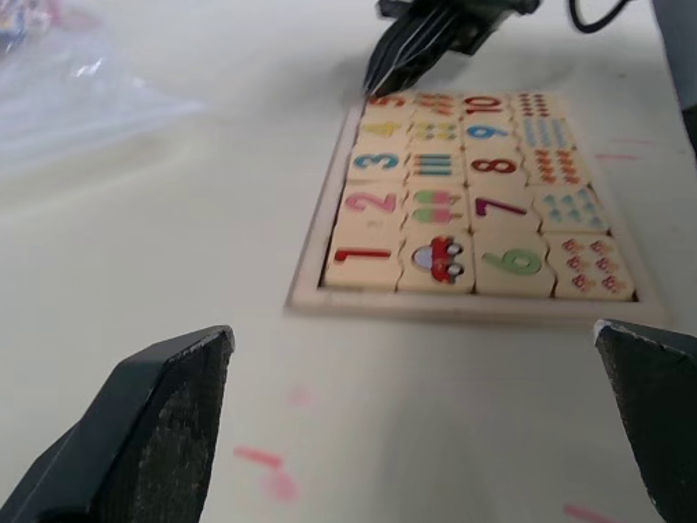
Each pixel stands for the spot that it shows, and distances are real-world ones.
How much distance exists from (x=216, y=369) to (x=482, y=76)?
0.326 m

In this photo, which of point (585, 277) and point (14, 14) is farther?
point (14, 14)

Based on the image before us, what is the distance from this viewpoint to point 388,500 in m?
0.137

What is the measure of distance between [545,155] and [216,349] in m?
0.224

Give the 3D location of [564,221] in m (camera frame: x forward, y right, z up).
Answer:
(0.223, 0.090, 0.017)

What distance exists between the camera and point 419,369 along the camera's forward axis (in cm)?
17.0

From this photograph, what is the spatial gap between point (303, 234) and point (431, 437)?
0.108m

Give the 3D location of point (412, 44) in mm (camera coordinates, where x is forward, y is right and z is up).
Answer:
(322, 37, 127)

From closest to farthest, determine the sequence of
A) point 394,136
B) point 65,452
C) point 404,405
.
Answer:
1. point 65,452
2. point 404,405
3. point 394,136

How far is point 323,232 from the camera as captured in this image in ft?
0.741

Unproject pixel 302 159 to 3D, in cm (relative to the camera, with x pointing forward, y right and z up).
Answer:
(28.3, -2.4, 5.2)

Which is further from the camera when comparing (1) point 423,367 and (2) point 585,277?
(2) point 585,277

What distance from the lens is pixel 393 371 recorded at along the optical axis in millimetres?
170

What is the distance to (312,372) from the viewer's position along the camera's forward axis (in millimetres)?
171

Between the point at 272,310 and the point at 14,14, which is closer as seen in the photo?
the point at 272,310

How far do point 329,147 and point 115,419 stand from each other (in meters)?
0.242

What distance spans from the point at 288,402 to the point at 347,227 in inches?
3.38

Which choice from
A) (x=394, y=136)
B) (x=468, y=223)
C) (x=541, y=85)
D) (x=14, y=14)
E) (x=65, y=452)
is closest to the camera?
(x=65, y=452)

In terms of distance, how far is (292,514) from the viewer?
0.135 meters

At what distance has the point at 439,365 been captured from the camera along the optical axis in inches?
6.75

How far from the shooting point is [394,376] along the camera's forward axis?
6.63 inches

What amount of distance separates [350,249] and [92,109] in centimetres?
17.1

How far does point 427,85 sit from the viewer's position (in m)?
0.349
